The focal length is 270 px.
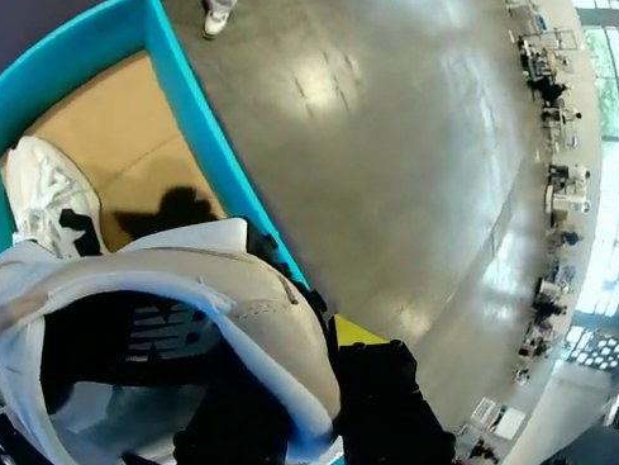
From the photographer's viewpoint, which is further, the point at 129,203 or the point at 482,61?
the point at 482,61

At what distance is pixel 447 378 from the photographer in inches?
115.84

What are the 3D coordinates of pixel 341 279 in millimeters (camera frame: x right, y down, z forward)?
(190, 284, 1591)

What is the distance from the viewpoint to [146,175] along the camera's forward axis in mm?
294

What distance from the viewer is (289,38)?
3.734ft

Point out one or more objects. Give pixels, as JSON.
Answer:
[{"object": "shoe", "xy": [134, 276]}]

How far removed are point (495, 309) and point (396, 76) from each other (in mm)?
4046

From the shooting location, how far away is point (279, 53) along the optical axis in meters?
1.132

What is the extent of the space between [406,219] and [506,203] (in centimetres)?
259.2

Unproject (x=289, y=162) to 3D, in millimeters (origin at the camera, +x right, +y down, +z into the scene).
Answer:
(-101, -343, 1285)

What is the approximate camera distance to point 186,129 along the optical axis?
0.277m

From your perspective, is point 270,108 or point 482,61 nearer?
point 270,108

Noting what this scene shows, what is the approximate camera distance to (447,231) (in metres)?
2.205

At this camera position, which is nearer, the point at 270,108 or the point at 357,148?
the point at 270,108

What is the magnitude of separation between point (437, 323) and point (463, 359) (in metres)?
1.560

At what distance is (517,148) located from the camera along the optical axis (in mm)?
3304

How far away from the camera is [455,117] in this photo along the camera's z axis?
2.062 meters

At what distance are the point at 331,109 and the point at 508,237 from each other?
3.736 meters
